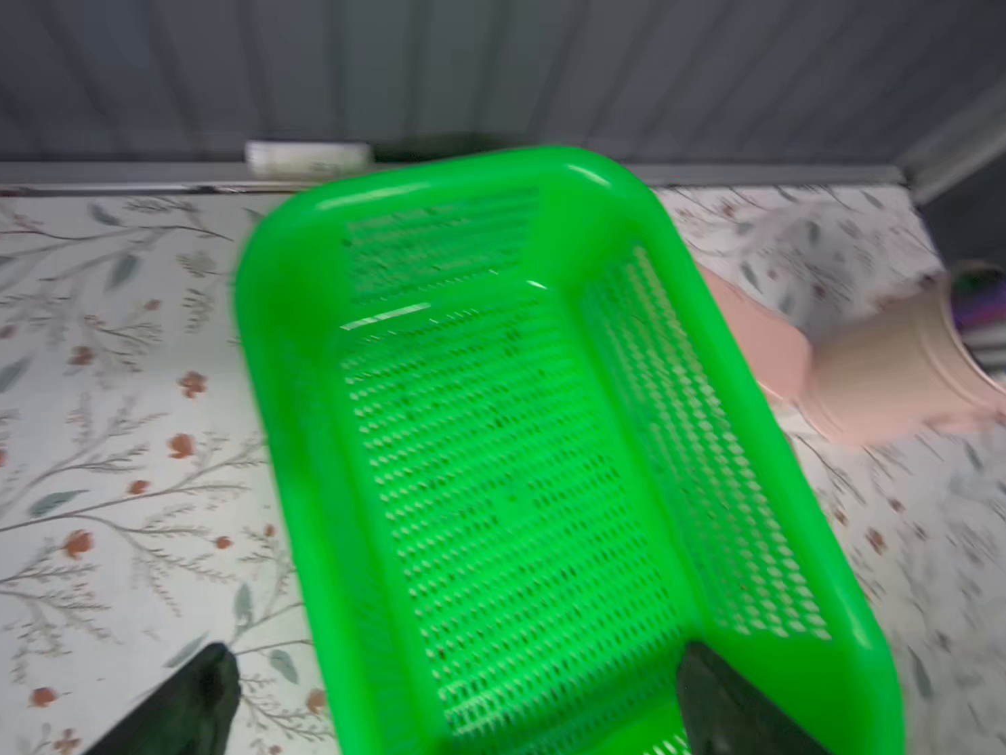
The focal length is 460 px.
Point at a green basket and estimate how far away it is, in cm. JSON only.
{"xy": [549, 503], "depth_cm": 32.0}
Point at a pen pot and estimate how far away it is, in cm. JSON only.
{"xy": [897, 379], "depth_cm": 31.7}
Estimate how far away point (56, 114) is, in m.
0.308
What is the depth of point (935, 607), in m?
0.356
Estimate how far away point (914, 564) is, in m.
0.363
